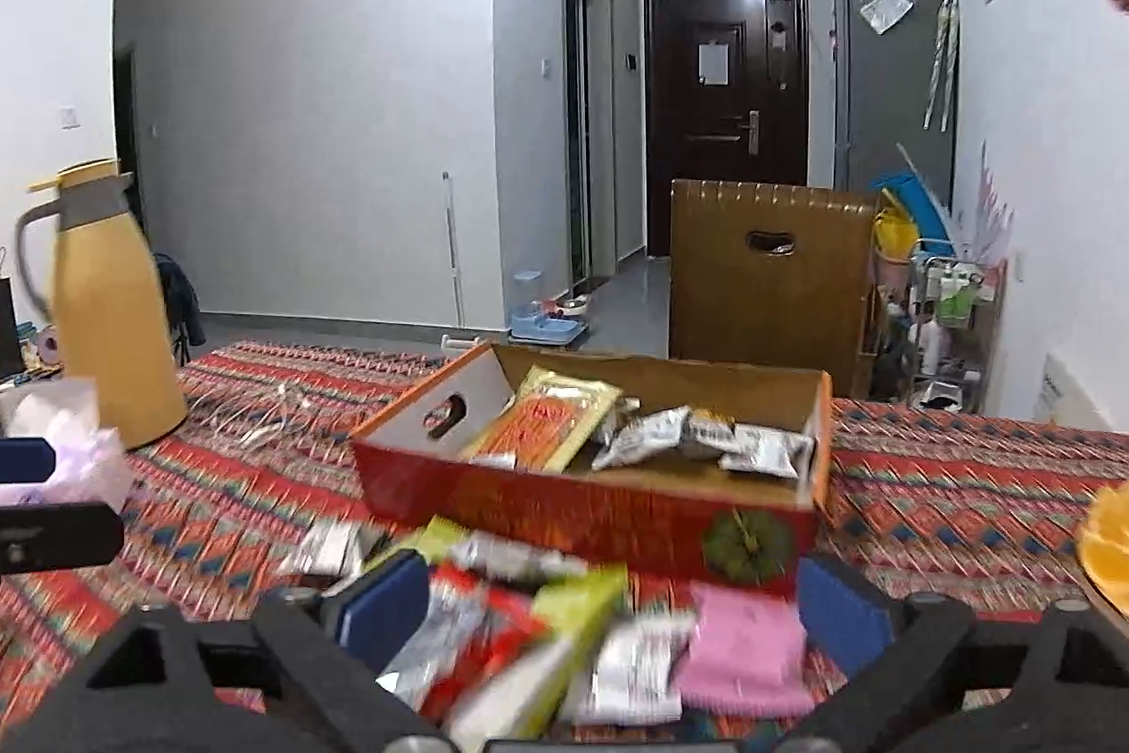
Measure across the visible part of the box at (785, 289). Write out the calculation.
Physical span ≈ 39.6 cm
Opposite edges: (672, 282), (876, 295)
Apparent span = √((876 - 672)² + (295 - 282)²) = 204 px
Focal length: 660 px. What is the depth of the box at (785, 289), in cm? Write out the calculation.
Distance = focal length × physical span / apparent span = 660 × 39.6 / 204 = 128.1 cm
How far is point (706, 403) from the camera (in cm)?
59.5
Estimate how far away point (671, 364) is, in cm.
59.6
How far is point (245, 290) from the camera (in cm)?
348.7
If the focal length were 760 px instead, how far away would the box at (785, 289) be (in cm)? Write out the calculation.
Distance = focal length × physical span / apparent span = 760 × 39.6 / 204 = 147.5 cm
